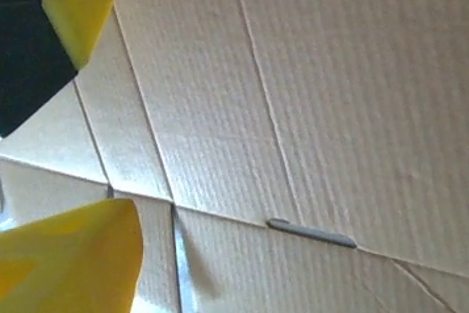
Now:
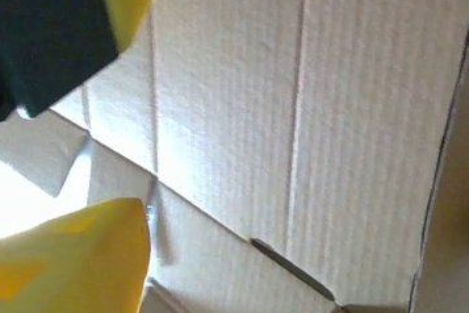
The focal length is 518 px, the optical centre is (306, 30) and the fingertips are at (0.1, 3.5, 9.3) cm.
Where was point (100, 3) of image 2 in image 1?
[46, 22]
